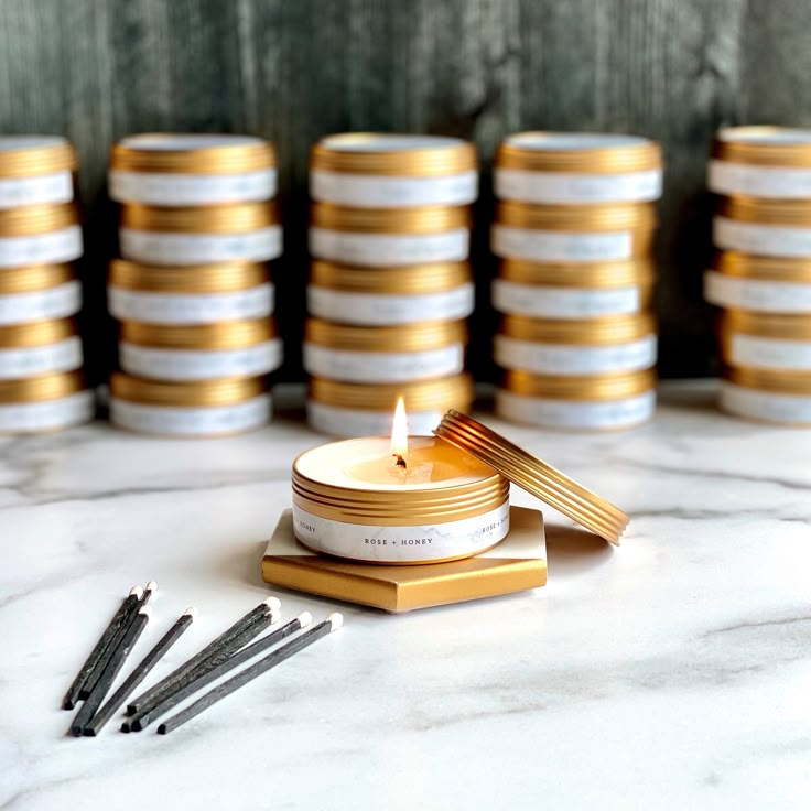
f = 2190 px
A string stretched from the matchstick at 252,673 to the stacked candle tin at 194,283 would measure 31.8 cm.
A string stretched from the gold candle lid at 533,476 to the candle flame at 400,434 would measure 5.4 cm.
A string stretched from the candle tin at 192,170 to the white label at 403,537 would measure 27.3 cm.
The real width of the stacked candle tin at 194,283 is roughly 7.4 cm.
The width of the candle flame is 0.6 cm.
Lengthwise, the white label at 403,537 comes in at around 7.5 cm.
